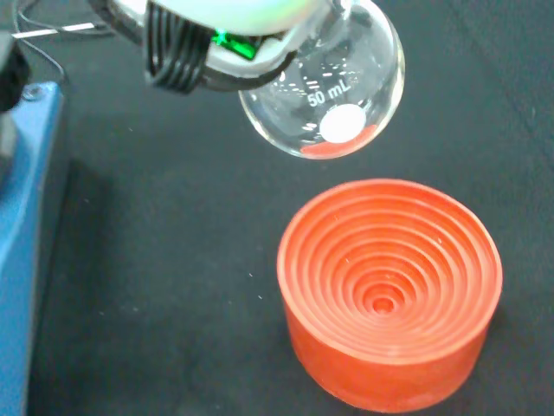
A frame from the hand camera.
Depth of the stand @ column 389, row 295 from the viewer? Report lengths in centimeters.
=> Roughly 26.7 centimeters
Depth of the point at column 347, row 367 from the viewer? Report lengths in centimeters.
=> Roughly 21.6 centimeters
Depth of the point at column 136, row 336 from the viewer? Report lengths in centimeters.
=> Roughly 27.7 centimeters
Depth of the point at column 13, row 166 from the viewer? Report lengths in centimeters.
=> Roughly 27.8 centimeters
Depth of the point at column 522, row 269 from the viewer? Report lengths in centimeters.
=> Roughly 28.4 centimeters
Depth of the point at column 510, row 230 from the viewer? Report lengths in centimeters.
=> Roughly 30.2 centimeters
